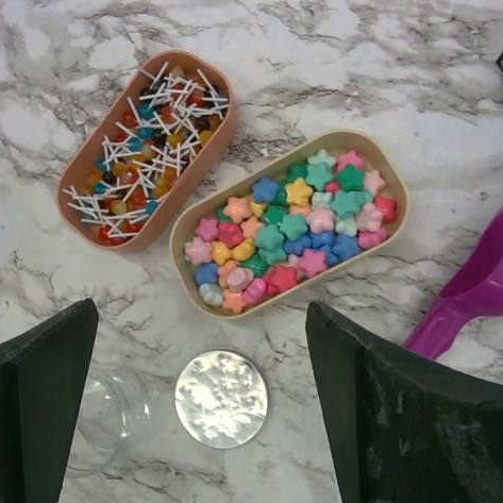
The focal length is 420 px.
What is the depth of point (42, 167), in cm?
44.5
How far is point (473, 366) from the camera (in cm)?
32.3
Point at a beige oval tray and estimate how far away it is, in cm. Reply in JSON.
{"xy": [335, 143], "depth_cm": 34.4}
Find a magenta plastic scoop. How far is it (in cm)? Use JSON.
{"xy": [499, 279], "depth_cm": 27.5}
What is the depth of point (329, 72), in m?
0.38
